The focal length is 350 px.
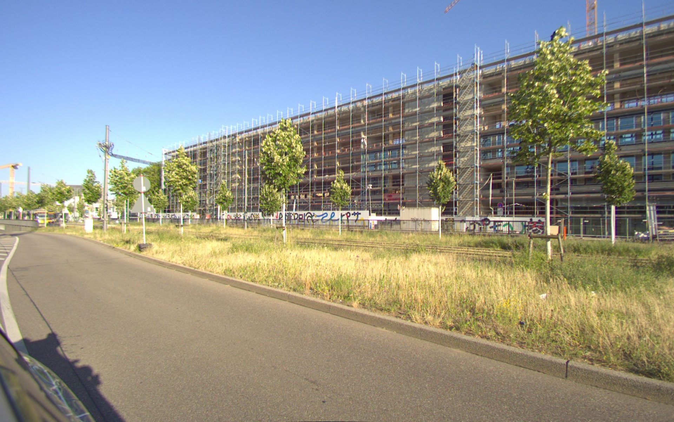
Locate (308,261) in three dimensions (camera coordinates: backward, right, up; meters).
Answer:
(-11.15, -0.74, -1.58)

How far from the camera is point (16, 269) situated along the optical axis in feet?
33.1

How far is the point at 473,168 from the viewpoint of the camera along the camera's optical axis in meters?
42.8

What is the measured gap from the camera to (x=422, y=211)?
43028mm

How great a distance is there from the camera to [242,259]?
10.3 metres

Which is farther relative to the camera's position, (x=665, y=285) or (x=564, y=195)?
(x=564, y=195)

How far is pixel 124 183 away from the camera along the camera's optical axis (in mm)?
28020

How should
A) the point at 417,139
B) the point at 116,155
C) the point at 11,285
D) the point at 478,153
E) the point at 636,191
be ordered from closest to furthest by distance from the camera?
the point at 11,285
the point at 636,191
the point at 116,155
the point at 478,153
the point at 417,139

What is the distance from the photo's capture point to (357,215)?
48352 millimetres

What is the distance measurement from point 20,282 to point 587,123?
14.0 m

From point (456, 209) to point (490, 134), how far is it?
984 cm

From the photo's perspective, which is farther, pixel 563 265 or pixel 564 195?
pixel 564 195

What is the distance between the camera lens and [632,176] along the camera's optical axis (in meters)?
19.4

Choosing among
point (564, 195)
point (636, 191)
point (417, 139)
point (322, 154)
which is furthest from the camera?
point (322, 154)

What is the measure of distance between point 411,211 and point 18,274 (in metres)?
39.3

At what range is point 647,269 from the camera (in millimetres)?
7887

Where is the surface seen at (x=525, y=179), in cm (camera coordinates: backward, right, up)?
(-3940, 2178, 329)

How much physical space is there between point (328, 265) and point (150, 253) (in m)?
7.29

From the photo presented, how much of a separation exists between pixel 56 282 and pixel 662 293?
12.4m

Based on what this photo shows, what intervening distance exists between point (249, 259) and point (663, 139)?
137ft

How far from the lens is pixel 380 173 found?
5460 cm

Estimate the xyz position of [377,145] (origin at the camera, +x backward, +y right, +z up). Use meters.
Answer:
(-55.25, 7.27, 9.82)
